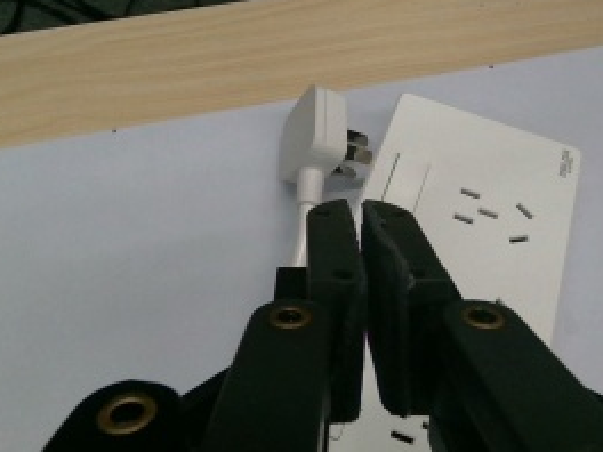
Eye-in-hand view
The additional distance from the camera to the spot at [398, 37], beyond the spot at [174, 243], is 8.4 cm.
The distance between the camera and the spot at [590, 186] comes out to 23.3 cm.
The 3D distance between the spot at [590, 186] and the spot at [398, 37] comes to 14.1 cm.
Taking depth into account, the spot at [510, 233] and the spot at [549, 103] are 10.0 cm apart.
